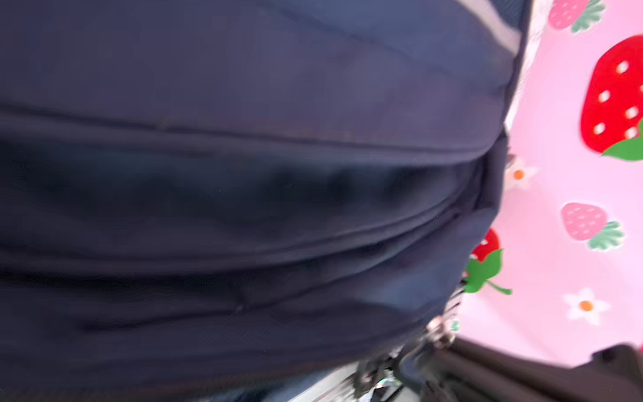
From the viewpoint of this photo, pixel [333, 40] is 2.9 in away.
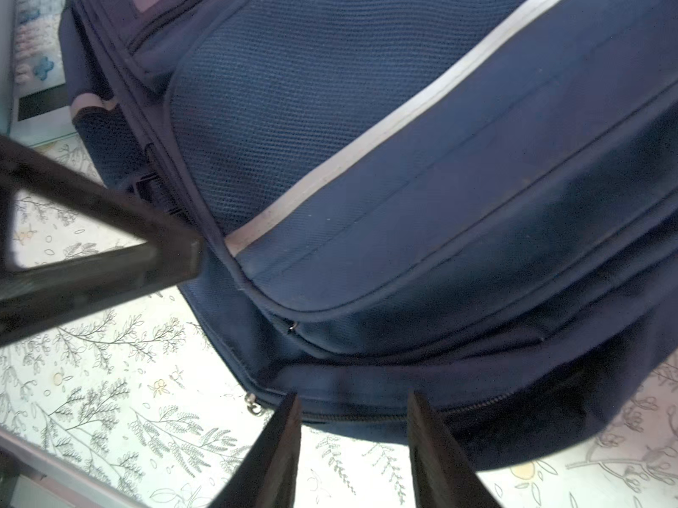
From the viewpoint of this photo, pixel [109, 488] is 8.6 in away.
